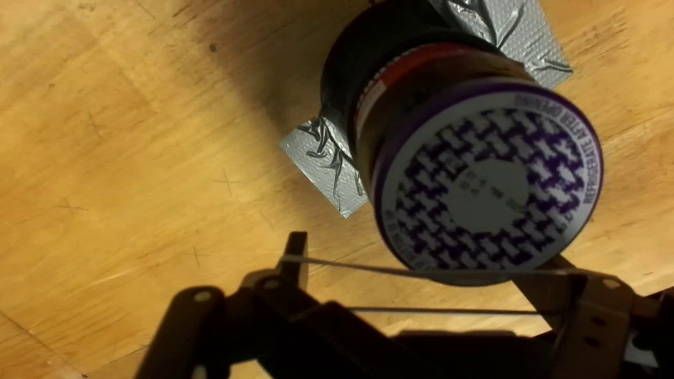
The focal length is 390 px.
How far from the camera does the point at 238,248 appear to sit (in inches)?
11.07

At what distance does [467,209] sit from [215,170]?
181 millimetres

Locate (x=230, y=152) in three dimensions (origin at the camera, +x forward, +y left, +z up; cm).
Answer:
(24.6, 6.9, 2.5)

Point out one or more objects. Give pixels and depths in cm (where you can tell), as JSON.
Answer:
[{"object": "rubber band", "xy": [354, 265]}, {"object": "purple-white lid", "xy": [490, 191], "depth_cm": 11.5}]

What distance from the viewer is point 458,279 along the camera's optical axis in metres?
0.13

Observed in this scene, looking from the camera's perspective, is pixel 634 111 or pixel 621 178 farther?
pixel 621 178

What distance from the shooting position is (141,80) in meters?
0.23

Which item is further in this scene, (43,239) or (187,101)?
(43,239)

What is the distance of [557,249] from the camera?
4.83 inches

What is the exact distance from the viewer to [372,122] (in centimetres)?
13.3

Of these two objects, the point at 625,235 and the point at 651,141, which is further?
the point at 625,235

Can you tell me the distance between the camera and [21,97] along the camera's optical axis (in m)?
0.23

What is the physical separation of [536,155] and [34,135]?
27.8 cm

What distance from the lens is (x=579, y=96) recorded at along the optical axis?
0.23 meters

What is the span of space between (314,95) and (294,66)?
2.0 centimetres

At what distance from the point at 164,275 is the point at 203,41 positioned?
0.573 feet

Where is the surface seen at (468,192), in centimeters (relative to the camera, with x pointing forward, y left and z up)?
(11.5, -3.9, 0.0)

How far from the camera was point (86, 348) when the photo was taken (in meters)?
0.33
